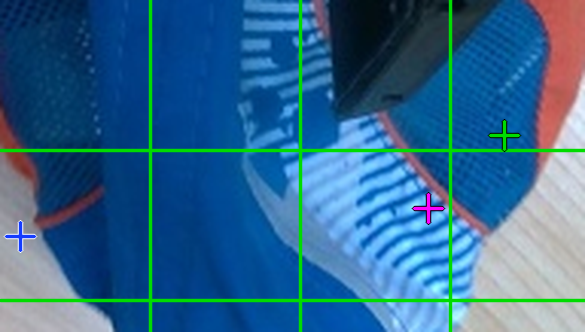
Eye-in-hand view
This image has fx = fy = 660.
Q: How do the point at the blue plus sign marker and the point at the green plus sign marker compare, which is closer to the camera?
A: point at the green plus sign marker
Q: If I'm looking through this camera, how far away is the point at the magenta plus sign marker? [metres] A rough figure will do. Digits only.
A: 0.16
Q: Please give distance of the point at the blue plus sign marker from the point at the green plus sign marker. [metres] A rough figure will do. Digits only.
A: 0.13
